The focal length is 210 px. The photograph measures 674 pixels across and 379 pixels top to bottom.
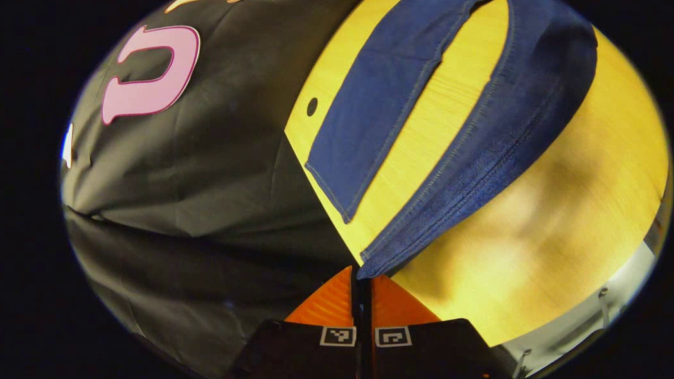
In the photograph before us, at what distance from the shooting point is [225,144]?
22.05 inches

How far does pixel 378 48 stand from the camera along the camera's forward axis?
0.257 m

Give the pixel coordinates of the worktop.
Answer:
(570,211)

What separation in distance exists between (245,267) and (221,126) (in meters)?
0.520

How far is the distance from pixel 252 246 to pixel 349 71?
28.52 inches

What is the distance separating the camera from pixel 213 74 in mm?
395

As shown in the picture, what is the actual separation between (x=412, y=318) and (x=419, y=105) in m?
0.235

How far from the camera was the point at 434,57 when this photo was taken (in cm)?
18.0

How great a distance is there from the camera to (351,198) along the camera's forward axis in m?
0.303

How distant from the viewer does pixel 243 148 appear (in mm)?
597

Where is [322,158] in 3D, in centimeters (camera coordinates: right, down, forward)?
(-2.7, -6.5, 37.4)

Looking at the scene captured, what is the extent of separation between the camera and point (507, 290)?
0.387 ft

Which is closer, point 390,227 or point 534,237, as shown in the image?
point 534,237

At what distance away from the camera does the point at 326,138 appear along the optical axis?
369mm

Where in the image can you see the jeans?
(505, 127)

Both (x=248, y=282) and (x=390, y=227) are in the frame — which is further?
(x=248, y=282)

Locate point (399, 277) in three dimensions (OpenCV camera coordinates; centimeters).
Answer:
(7.6, 12.8, 22.9)

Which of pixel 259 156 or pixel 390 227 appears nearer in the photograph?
pixel 390 227

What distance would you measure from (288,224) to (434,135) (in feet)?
2.515
